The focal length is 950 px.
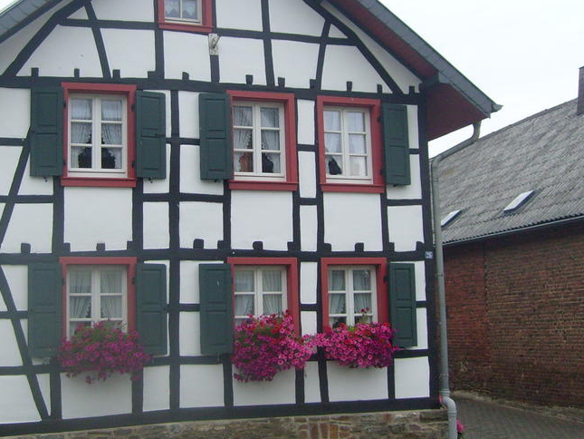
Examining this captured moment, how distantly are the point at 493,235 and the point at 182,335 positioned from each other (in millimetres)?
9181

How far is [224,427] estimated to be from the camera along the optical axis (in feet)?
39.5

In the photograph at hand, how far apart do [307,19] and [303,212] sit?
2.74 meters

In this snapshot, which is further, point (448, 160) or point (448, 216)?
point (448, 160)

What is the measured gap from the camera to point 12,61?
11.6m

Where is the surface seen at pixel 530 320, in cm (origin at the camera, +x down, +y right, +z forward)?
(195, 461, 1889)

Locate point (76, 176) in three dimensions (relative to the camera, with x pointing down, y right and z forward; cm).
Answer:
(-54, -270, 1173)

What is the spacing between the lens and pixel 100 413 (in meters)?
11.6

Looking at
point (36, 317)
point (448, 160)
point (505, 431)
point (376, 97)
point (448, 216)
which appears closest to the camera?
point (36, 317)

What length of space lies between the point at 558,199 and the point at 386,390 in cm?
703

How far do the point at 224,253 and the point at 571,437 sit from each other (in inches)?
290

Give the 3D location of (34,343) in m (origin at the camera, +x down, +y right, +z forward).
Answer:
(1.47, -3.05, 11.17)

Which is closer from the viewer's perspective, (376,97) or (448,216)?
(376,97)

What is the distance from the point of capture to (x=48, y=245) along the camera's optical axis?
11518 mm

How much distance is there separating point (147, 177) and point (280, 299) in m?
2.46

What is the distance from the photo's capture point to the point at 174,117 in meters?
12.3

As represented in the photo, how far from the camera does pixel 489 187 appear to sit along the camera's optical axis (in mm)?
22496

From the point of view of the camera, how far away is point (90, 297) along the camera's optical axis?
11772 millimetres

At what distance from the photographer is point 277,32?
1308cm

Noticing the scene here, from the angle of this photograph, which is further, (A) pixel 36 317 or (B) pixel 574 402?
(B) pixel 574 402

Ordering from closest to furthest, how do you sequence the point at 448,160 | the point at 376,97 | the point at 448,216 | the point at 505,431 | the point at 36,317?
1. the point at 36,317
2. the point at 376,97
3. the point at 505,431
4. the point at 448,216
5. the point at 448,160

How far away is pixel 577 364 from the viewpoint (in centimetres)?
1761

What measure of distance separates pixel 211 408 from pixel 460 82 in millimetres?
5614
